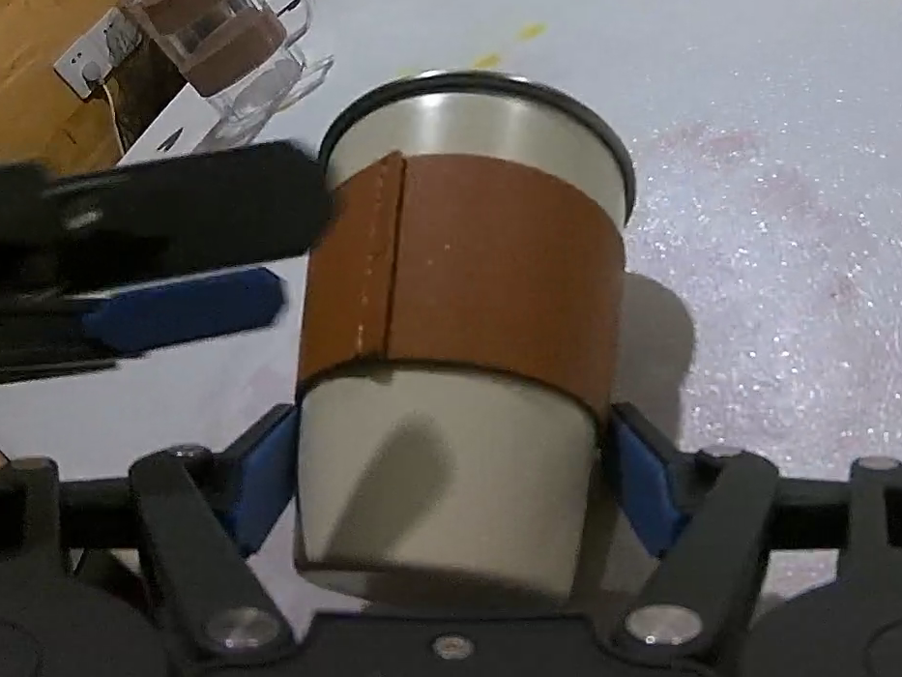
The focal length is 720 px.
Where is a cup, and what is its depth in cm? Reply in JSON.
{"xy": [462, 297], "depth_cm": 11.3}
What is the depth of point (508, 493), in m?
0.105
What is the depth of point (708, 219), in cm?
19.7
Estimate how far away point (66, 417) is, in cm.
32.9
